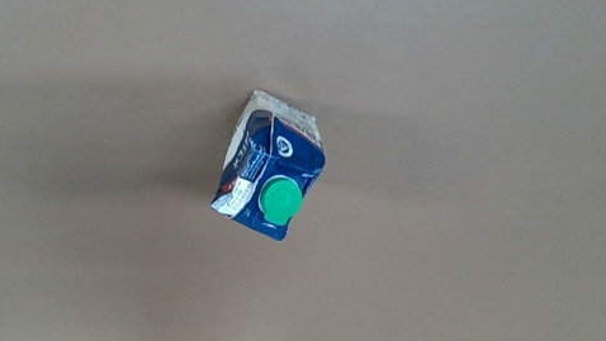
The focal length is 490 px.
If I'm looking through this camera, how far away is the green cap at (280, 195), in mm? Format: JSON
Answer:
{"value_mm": 372}
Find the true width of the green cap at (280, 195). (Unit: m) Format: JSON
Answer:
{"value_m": 0.032}
